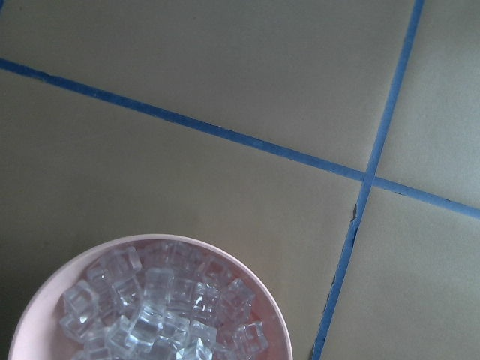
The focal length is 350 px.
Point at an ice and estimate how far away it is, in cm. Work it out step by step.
Location: (235, 300)
Opposite edges: (230, 323), (241, 280)
Apparent size = sqrt((241 - 230)^2 + (323 - 280)^2) = 44 px
Actual size: about 3.8 cm
Depth = focal length * actual size / apparent size = 350 * 3.8 / 44 = 30.2 cm
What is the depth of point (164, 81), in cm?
34.9
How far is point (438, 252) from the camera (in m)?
0.367
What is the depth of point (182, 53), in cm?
35.1
